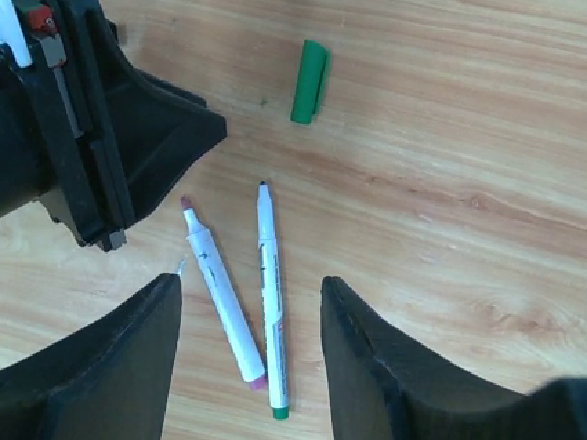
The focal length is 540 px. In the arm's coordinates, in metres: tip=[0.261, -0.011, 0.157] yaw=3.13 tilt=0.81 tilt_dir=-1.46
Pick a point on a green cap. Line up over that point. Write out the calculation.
Green cap: at (314, 55)
Spot straight below the gripper: (292, 241)
Offset right in the image ≈ 0.011 m
Offset up in the image ≈ 0.096 m
Image right, in the arm's axes = (cos(yaw), sin(yaw)) = (cos(3.13), sin(3.13)) = (-1.000, 0.012)
Image up, in the arm's axes = (-sin(yaw), cos(yaw)) = (-0.012, -1.000)
Move = offset right × image right + offset up × image up = 0.011 × (-1.000, 0.012) + 0.096 × (-0.012, -1.000) = (-0.012, -0.096) m
Goal = tip + move = (0.261, -0.011) + (-0.012, -0.096) = (0.249, -0.107) m
Distance to move = √((-0.012)² + (-0.096)²) = 0.097 m
Lined up before moving (within 0.02 m)? 0.097 ≥ 0.02, so no
